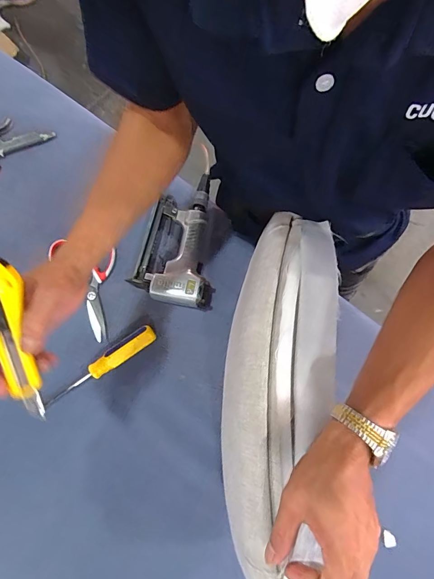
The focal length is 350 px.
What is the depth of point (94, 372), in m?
0.540
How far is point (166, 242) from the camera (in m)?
0.594
